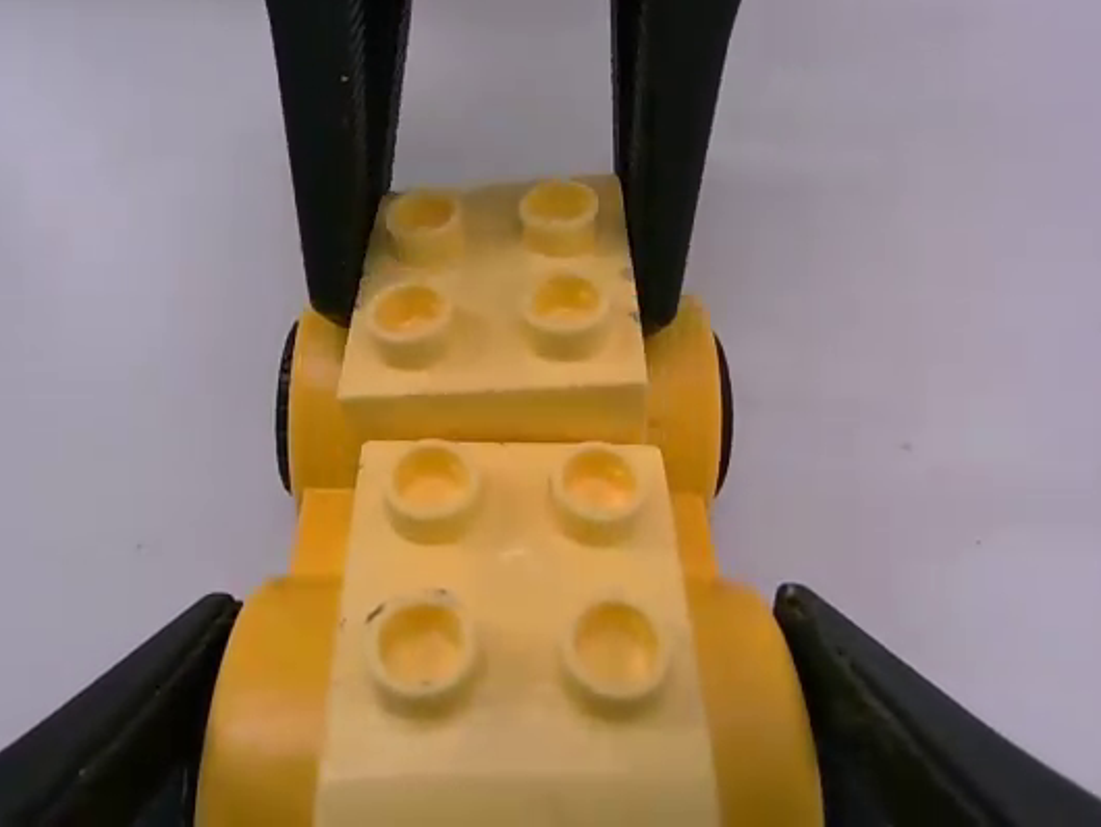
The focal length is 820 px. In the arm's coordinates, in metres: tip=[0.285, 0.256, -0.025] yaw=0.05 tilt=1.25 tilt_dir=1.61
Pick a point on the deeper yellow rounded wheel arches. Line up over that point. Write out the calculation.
Deeper yellow rounded wheel arches: at (273, 705)
Spot straight below the gripper: (502, 636)
Error right in the image ≈ -0.021 m
Error up in the image ≈ -0.015 m
Image right, in the arm's axes = (cos(yaw), sin(yaw)) = (cos(0.05), sin(0.05)) = (0.999, 0.050)
Image up, in the arm's axes = (-sin(yaw), cos(yaw)) = (-0.050, 0.999)
Move = error right × image right + error up × image up = -0.021 × (0.999, 0.050) + (-0.015) × (-0.050, 0.999) = (-0.020, -0.016) m
New position = tip + move = (0.285, 0.256) + (-0.020, -0.016) = (0.265, 0.240) m
Distance to move = √((-0.020)² + (-0.016)²) = 0.026 m
Lined up to begin with (within 0.02 m)? 0.026 ≥ 0.02, so no
